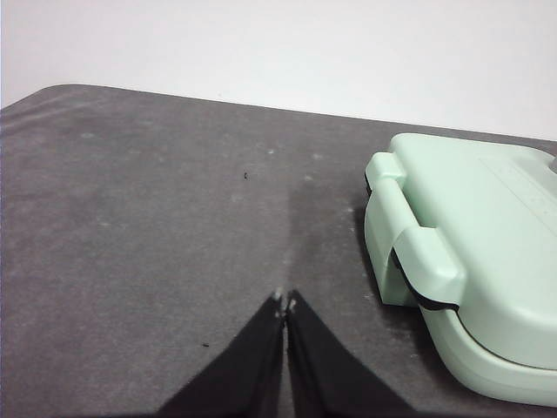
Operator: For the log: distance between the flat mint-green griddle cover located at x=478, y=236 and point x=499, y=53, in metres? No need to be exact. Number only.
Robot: 0.55
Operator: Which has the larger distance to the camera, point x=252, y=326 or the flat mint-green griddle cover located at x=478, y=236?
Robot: flat mint-green griddle cover located at x=478, y=236
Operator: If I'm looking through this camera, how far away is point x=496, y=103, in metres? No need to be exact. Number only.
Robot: 0.70
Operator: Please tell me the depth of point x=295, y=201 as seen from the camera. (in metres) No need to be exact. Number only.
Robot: 0.43
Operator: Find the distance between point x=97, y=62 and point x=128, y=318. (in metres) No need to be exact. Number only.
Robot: 0.54
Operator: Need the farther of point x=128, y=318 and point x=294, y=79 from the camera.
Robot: point x=294, y=79
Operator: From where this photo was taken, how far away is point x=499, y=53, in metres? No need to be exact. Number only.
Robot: 0.66
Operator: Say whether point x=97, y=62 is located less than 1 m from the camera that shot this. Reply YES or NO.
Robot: YES
